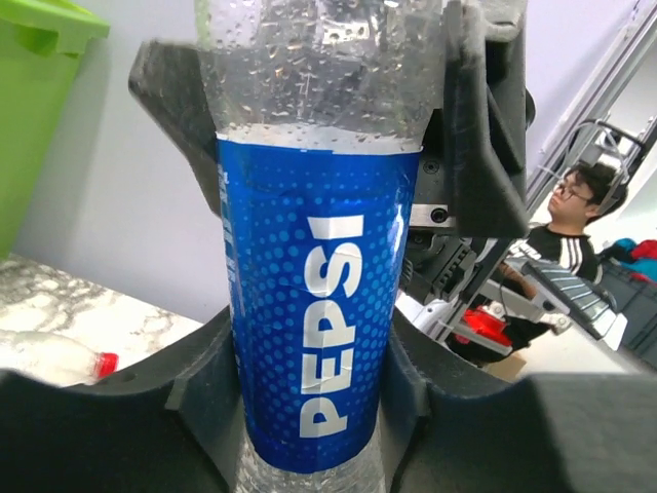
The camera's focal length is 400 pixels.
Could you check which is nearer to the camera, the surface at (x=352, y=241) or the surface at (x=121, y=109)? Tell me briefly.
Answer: The surface at (x=352, y=241) is nearer the lens.
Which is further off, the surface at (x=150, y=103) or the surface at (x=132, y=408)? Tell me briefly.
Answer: It would be the surface at (x=150, y=103).
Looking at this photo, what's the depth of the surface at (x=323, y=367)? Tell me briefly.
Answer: Estimated at 9.2 cm.
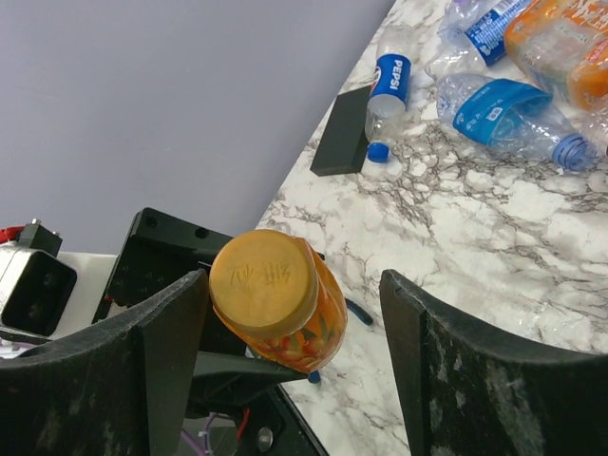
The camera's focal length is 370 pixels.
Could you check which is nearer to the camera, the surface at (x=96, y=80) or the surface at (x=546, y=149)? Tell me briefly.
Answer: The surface at (x=546, y=149) is nearer the lens.
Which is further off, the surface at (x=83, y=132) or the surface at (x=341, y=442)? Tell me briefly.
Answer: It would be the surface at (x=83, y=132).
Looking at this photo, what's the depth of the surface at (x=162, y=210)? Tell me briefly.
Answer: Estimated at 69.7 cm.
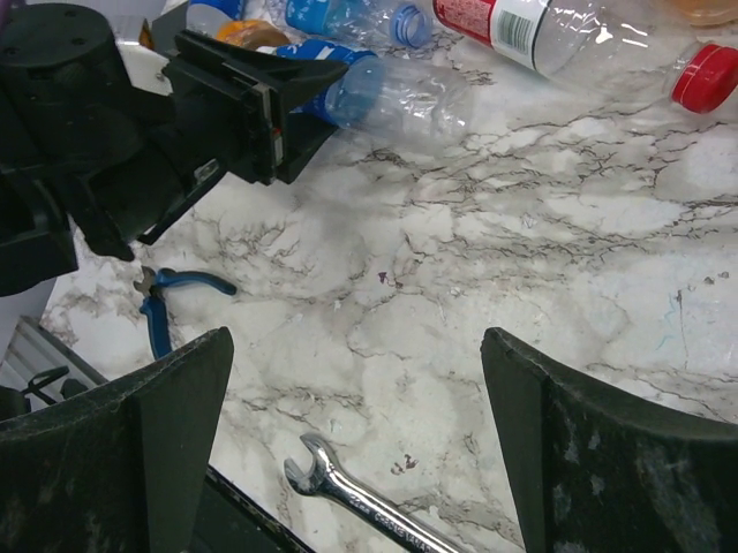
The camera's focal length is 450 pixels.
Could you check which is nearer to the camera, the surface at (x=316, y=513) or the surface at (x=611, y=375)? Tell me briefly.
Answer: The surface at (x=611, y=375) is nearer the lens.
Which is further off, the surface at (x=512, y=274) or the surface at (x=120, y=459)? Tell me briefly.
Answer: It would be the surface at (x=512, y=274).
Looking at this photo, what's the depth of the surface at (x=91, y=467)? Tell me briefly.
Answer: Estimated at 7.6 cm.
